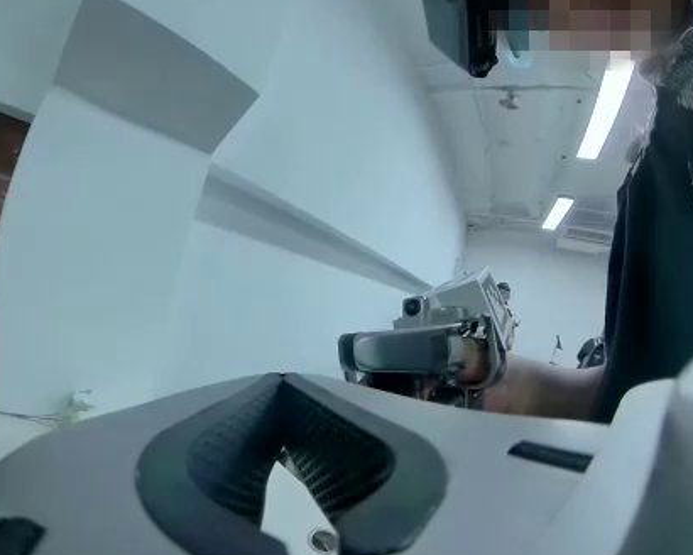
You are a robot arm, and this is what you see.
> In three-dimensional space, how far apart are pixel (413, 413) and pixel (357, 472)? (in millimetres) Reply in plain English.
Taking depth into account, pixel (413, 413) and pixel (357, 472) are 25 mm apart.
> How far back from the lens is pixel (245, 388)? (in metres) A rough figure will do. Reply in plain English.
Pixel (245, 388) sits 0.09 m from the camera.
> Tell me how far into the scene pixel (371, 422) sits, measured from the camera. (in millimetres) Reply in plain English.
From the viewpoint of this photo, pixel (371, 422) is 73 mm away.
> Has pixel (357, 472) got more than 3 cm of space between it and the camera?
yes
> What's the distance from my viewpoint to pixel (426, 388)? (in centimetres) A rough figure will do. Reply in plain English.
The camera sees pixel (426, 388) at a depth of 22 cm.
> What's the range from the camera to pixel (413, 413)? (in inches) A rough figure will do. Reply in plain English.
Measured from the camera, pixel (413, 413) is 3 in away.
